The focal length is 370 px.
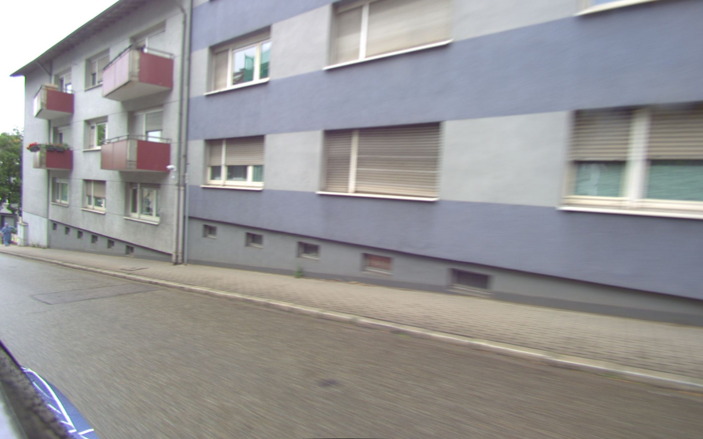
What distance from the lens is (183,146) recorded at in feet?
39.3

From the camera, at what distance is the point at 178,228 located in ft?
39.8

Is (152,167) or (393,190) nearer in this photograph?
(393,190)

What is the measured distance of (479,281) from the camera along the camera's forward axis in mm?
6470

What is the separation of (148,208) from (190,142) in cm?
427

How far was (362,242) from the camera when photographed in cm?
773

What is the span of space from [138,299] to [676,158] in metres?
13.6

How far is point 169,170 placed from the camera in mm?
11299

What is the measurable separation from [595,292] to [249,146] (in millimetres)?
8660

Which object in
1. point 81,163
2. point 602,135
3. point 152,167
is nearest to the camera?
point 602,135

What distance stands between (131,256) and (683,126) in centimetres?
1679

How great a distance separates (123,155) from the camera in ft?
39.7

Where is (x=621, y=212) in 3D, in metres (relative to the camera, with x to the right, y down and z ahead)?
(3.82, -0.07, 5.06)

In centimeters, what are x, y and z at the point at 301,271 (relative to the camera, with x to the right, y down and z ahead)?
(-108, 126, 892)

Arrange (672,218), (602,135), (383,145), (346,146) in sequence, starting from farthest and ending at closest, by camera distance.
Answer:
1. (346,146)
2. (383,145)
3. (602,135)
4. (672,218)

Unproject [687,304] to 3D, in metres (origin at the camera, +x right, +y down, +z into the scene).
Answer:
(4.38, 1.08, 4.69)

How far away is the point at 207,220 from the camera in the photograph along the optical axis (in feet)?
37.0

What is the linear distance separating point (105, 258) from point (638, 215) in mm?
18004

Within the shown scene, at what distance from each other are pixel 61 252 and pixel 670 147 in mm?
24426

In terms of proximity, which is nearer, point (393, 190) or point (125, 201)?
point (393, 190)

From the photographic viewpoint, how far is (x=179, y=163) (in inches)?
475

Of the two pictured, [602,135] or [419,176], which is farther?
[419,176]

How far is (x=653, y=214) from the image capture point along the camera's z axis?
192 inches
